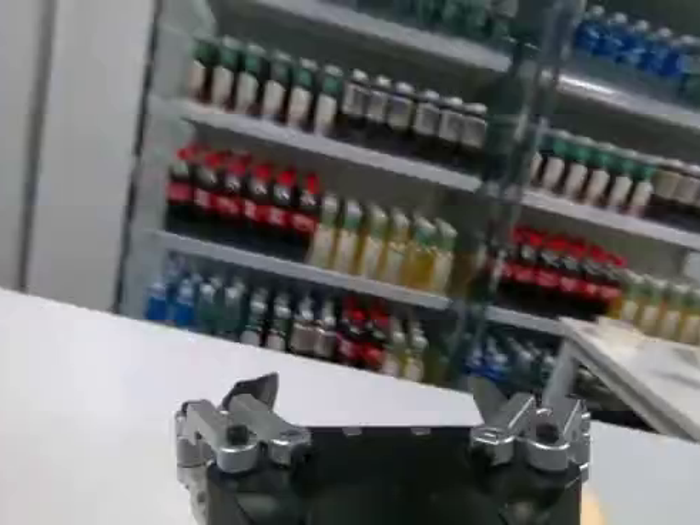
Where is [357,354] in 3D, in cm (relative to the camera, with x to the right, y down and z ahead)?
(2.2, 27.7, 141.3)

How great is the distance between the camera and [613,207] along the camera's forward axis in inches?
56.24

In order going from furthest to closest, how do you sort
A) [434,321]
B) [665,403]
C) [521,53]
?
[434,321] → [521,53] → [665,403]

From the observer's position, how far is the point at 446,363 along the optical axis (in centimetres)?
136.3

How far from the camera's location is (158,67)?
116.2cm

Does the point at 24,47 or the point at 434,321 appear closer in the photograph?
the point at 434,321

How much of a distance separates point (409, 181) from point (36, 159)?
1.436 metres

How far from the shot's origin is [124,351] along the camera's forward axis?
537 mm

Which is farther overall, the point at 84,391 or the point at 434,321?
the point at 434,321

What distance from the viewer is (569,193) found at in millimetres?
1405

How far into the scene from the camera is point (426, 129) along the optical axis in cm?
134.4

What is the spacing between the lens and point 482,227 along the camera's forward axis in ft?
4.251

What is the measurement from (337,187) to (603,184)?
2.736ft

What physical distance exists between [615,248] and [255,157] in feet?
4.339

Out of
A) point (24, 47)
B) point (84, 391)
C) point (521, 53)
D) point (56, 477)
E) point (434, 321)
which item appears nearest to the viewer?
point (56, 477)

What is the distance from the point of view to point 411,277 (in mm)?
1403

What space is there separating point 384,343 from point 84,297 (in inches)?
51.75

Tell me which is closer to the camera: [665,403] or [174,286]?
[665,403]

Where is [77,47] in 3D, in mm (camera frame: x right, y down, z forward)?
(-1018, -802, 1754)

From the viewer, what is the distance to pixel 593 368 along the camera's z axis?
1119mm

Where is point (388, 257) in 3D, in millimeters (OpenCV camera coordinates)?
(113, -14, 1379)

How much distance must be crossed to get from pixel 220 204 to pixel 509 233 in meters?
0.800

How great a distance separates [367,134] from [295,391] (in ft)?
3.164
